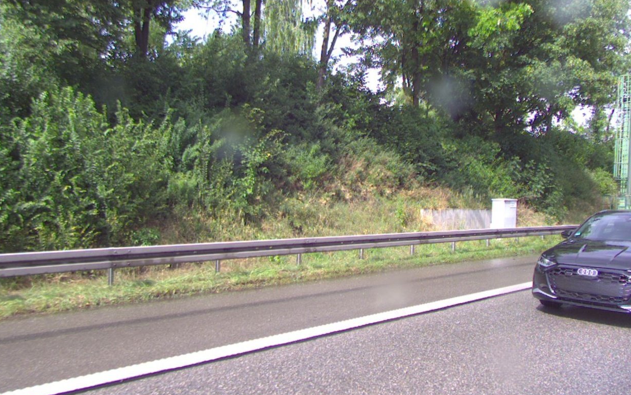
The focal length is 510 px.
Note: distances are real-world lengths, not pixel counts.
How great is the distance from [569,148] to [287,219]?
30.2 metres

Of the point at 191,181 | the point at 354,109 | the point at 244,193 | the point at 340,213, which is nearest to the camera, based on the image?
the point at 191,181

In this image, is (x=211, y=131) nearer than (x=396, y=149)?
Yes

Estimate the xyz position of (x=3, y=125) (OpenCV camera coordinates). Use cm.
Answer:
(-605, -134, 954)

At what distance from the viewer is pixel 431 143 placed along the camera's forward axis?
22859 millimetres

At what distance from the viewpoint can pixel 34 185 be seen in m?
9.88

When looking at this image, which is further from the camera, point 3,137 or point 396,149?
point 396,149

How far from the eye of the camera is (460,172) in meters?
23.2

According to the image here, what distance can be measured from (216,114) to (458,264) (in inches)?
303

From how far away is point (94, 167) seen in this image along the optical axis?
10.2 metres

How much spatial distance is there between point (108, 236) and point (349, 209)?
27.4 feet

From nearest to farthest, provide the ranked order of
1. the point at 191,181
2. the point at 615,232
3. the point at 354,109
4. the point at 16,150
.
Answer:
1. the point at 615,232
2. the point at 16,150
3. the point at 191,181
4. the point at 354,109

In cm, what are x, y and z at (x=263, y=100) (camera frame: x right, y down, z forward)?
(-197, -350, 1902)

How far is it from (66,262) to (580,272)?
7041mm

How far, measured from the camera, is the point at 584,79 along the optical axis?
76.5 ft

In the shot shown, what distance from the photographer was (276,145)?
16101 millimetres

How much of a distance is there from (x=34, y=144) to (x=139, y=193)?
289cm

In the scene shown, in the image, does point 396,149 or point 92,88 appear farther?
point 396,149

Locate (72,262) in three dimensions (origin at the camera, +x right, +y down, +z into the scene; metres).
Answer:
(-3.55, 0.91, 7.23)

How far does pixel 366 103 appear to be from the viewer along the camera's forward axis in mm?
22032

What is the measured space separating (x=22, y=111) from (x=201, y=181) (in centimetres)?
432

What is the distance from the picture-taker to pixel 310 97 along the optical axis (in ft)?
67.5

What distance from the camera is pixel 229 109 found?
15320mm
